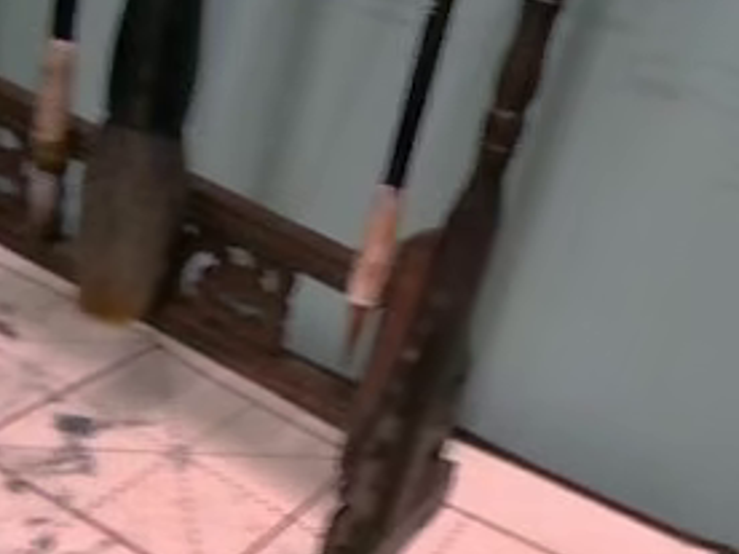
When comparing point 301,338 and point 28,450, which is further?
point 301,338

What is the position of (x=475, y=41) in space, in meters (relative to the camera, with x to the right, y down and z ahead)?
(0.042, -0.091, 0.415)

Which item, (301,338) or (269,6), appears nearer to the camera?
(301,338)

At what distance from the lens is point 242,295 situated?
0.359m

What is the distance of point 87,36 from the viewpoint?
0.499m

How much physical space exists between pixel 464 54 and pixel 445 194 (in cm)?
5.6

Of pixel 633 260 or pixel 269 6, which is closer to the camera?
pixel 633 260

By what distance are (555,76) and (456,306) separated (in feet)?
0.434

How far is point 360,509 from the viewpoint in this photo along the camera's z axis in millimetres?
324

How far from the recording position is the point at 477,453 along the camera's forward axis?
0.437 meters

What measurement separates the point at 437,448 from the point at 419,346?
0.064 m

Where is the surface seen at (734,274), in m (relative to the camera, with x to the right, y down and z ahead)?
(0.139, -0.001, 0.389)

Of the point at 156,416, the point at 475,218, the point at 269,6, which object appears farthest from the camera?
the point at 269,6

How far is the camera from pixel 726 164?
38.0cm

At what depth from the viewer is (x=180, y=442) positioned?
1.318 feet

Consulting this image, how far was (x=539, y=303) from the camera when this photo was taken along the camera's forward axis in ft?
1.405

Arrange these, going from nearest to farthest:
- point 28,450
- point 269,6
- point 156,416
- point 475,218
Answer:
point 475,218, point 28,450, point 156,416, point 269,6

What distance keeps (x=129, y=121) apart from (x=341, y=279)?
0.077 m

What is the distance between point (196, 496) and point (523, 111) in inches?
7.18

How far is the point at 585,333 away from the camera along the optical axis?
16.64 inches

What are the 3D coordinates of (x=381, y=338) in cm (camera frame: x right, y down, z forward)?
(0.4, 1.9, 32.5)

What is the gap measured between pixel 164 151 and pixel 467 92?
141 mm

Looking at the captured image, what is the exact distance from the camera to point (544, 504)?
41.5cm
